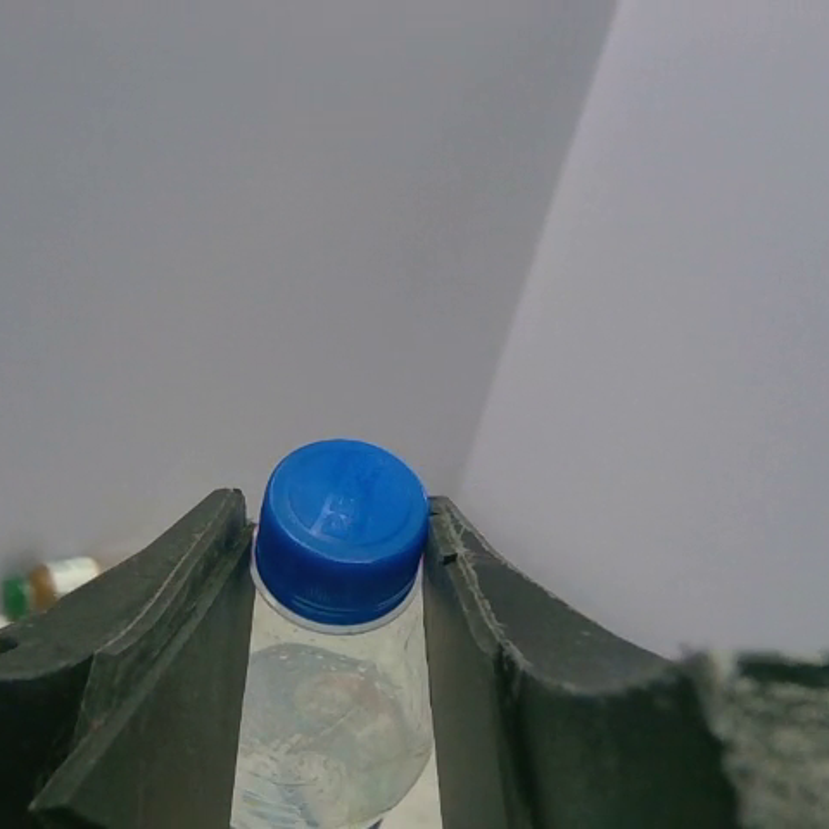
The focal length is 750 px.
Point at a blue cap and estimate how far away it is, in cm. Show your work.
Pixel: (341, 522)
Opposite edges: (328, 625), (355, 440)
Apparent size = √((355 − 328)² + (625 − 440)²) = 187 px
Physical size ≈ 3.3 cm
Depth = focal length × physical size ÷ apparent size = 750 × 3.3 ÷ 187 = 13.2 cm
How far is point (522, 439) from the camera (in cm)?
104.5
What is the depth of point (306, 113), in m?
0.701
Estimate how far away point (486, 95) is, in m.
0.818
